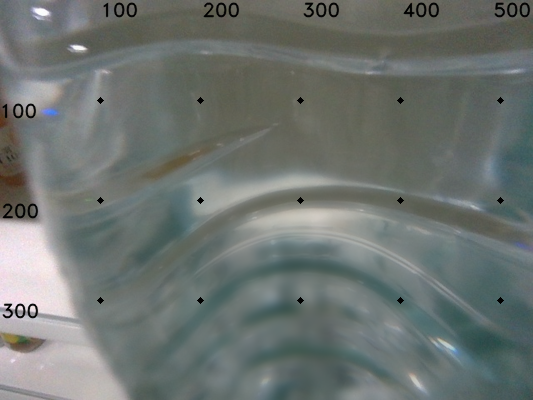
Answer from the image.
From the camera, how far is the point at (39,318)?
0.378 m

